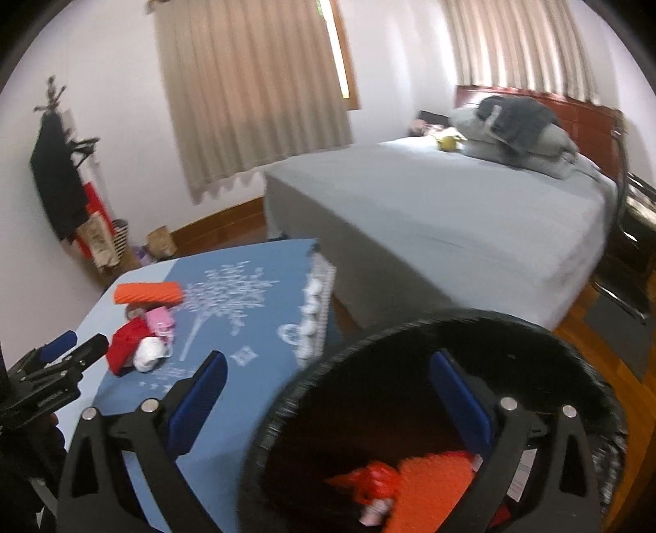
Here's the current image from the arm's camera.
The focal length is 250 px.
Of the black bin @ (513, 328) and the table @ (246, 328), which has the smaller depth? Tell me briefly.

That's the black bin.

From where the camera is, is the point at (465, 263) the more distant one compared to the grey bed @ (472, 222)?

No

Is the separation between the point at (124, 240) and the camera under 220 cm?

Yes

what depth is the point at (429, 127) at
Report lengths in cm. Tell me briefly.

Looks like 213.8 cm.

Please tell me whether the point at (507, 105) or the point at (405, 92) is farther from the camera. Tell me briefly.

It's the point at (405, 92).

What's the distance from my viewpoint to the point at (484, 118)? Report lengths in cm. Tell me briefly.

Approximately 93.5 cm.

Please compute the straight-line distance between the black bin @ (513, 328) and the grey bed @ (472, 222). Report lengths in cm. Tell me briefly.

It comes to 38.5 cm.

